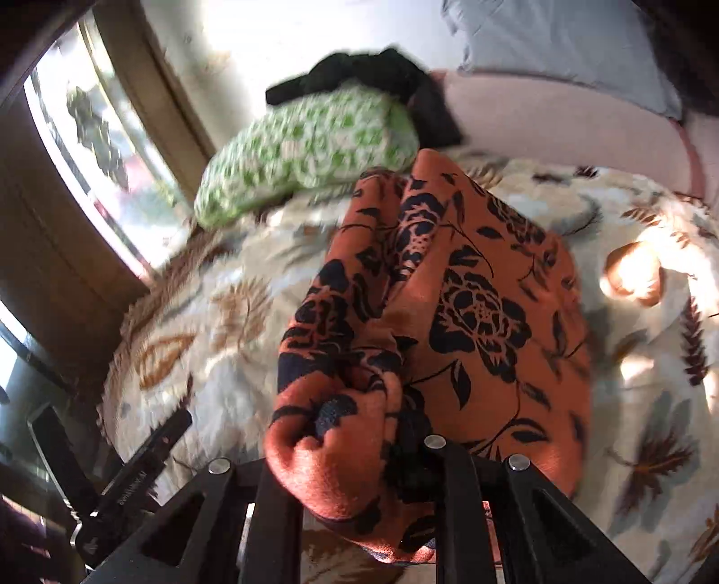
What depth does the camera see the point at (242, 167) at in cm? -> About 46.3 cm
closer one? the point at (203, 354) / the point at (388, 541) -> The point at (388, 541)
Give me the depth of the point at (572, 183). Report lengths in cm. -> About 36.3 cm
